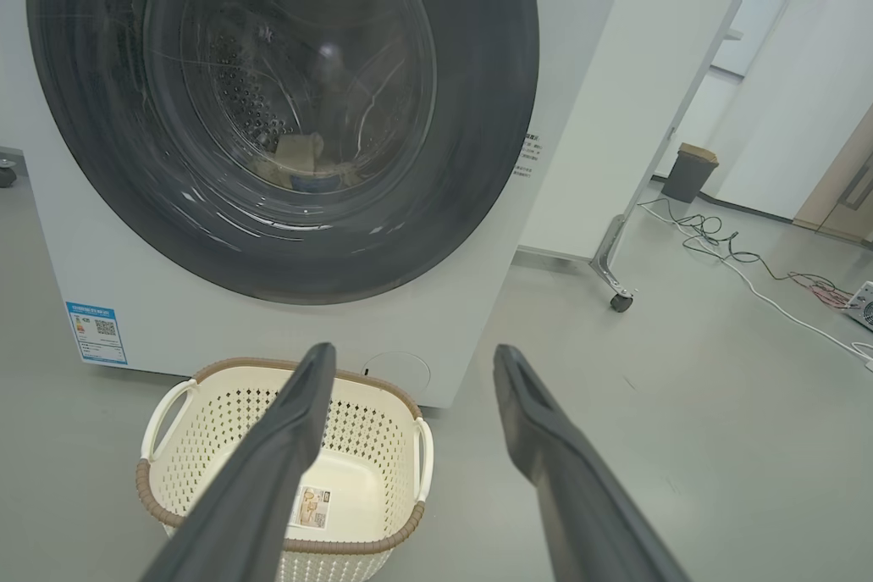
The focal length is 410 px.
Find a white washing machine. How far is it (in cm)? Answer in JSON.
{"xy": [290, 149], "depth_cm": 48.8}
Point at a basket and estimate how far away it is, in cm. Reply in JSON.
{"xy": [376, 439], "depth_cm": 58.0}
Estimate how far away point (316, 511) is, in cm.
52.5
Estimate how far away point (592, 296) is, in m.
1.267
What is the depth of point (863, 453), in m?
0.907
